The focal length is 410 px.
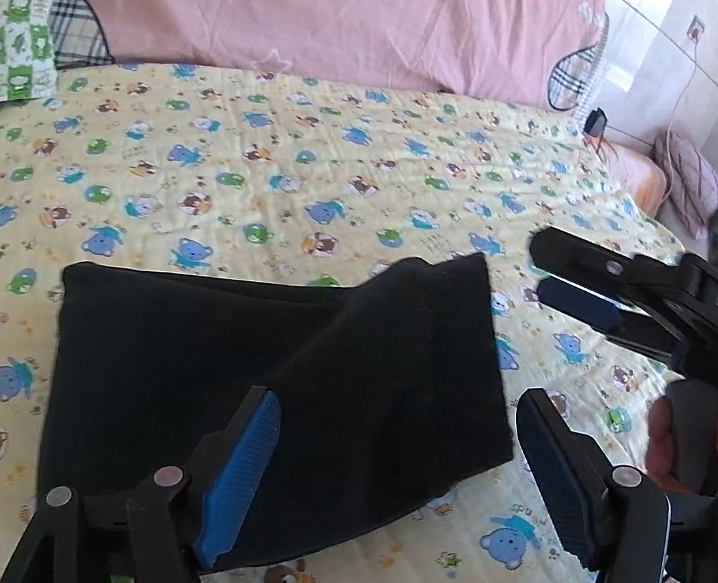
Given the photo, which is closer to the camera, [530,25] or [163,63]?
[163,63]

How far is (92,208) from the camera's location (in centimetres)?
30.4

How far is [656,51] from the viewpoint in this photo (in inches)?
35.61

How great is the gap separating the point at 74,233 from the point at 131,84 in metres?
0.252

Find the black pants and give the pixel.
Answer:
(272, 378)

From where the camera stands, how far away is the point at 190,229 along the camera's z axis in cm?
33.0

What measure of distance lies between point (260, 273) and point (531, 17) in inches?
26.86

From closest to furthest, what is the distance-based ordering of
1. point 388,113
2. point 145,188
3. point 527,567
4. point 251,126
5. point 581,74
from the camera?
point 527,567
point 145,188
point 251,126
point 388,113
point 581,74

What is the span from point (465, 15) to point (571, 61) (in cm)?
28.3

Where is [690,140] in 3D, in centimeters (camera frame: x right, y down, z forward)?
(136.5, -63.5, 123.3)

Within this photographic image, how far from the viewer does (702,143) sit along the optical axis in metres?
1.261

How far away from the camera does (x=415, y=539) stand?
0.190 metres

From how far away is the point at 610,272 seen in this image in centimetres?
14.0

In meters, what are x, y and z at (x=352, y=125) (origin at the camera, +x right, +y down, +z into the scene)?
(-0.010, -0.201, 0.478)

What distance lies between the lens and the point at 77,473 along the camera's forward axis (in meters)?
0.155

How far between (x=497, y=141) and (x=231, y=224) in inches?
16.58

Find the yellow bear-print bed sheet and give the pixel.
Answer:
(272, 170)

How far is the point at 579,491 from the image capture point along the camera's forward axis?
6.7 cm

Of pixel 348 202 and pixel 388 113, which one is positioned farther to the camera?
pixel 388 113
